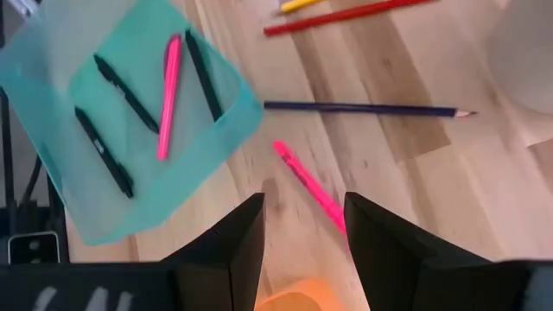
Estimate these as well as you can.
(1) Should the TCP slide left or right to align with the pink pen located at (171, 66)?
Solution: left
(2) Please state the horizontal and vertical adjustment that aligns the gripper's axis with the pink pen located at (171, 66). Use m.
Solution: left by 0.129, then up by 0.041
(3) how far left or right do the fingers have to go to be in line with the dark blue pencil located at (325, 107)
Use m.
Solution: right by 0.028
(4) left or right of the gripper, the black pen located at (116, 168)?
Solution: left
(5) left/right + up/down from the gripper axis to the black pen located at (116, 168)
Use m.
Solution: left by 0.191, then down by 0.064
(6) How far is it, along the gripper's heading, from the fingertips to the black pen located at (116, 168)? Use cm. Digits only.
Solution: 18.2
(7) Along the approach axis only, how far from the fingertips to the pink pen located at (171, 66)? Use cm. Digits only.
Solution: 21.6
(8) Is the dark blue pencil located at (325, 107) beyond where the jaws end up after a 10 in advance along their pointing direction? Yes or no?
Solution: no
